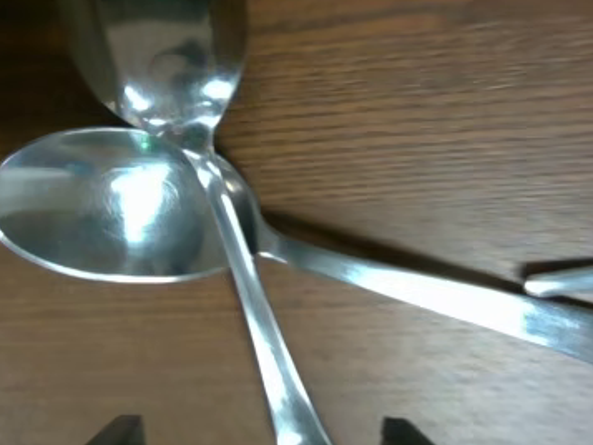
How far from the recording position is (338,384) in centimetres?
16.6

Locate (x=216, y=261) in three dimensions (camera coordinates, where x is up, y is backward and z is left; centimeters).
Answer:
(-1.0, -14.3, 2.1)

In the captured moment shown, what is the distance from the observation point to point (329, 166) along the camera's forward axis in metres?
0.142

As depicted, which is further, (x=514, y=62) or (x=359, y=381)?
(x=359, y=381)

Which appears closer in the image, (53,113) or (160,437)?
(53,113)

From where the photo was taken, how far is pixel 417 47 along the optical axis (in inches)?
5.20

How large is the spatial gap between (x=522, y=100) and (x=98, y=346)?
0.136 meters

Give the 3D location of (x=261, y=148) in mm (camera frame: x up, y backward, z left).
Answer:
(19, -139, 9)

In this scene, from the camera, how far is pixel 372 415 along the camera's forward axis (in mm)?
171

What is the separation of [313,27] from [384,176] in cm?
4.1

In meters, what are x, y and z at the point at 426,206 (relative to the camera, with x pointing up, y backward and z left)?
(0.004, -0.146, -0.034)

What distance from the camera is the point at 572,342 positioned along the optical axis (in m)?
0.160

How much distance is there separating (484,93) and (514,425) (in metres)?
0.106

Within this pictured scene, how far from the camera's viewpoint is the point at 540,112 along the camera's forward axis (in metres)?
0.139

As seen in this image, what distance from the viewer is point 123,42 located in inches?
4.40

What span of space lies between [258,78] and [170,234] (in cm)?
4.4

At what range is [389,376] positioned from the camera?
165mm

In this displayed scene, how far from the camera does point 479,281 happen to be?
15.4cm

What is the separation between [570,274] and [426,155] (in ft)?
0.178

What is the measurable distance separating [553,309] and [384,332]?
48 mm

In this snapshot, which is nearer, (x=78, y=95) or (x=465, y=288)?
(x=78, y=95)
